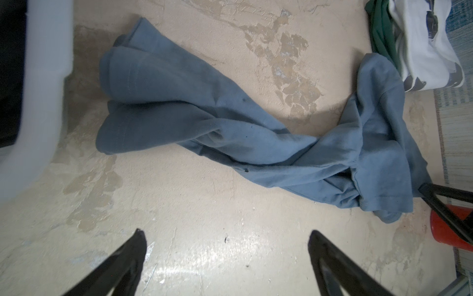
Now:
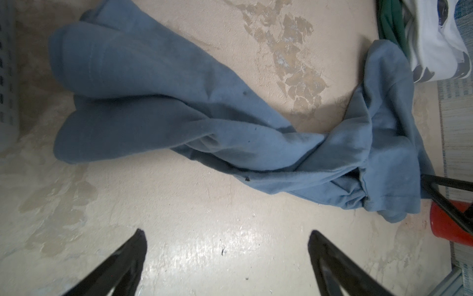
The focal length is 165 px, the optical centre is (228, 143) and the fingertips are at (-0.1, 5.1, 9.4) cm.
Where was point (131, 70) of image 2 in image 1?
[156, 82]
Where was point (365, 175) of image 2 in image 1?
[357, 175]
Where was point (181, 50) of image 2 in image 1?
[194, 66]
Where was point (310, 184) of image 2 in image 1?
[303, 180]
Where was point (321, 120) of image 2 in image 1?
[317, 125]
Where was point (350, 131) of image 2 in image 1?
[341, 134]
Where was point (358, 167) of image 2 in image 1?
[350, 167]
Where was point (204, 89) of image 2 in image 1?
[212, 96]
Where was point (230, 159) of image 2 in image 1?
[232, 153]
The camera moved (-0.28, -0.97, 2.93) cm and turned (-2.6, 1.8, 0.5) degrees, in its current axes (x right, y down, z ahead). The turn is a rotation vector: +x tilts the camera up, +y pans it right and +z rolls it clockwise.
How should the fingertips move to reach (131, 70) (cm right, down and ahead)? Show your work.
In image 1: (156, 82)
Lens distortion: small
With the camera's turn undone = (156, 82) rotated by (2.6, -1.8, -0.5) degrees = (148, 73)
Disparity in x = 148 − 131 = 17 px
Pixels from centre = 148 − 228 = -80 px
Depth = (focal length × move right − pixels from centre × move ahead) / disparity = (165 × (-0.28) − (-80) × 2.93) / 17 = (-46.2 − (-234.4)) / 17 = 188.2 / 17 = 11.1 cm
Right of the camera ≈ -6.5 cm
Down from the camera ≈ -4.6 cm
From the fingertips = (right, down, depth) − fingertips = (-6.5, -4.6, 11.1) − (-0.1, 5.1, 9.4) = (-6.4, -9.7, 1.7) cm
Between the fingers? no
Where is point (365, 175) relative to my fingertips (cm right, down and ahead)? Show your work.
In image 1: (357, 175)
Lens distortion: small
With the camera's turn undone = (357, 175) rotated by (2.6, -1.8, -0.5) degrees = (348, 166)
Disparity in x = 348 − 365 = -17 px
Pixels from centre = 348 − 228 = 120 px
Depth = (focal length × move right − pixels from centre × move ahead) / disparity = (165 × (-0.28) − 120 × 2.93) / (-17) = (-46.2 − 351.6) / (-17) = -397.8 / (-17) = 23.4 cm
Right of the camera ≈ 19.6 cm
Down from the camera ≈ 4.3 cm
From the fingertips = (right, down, depth) − fingertips = (19.6, 4.3, 23.4) − (-0.1, 5.1, 9.4) = (19.7, -0.8, 14.0) cm
Between the fingers? no
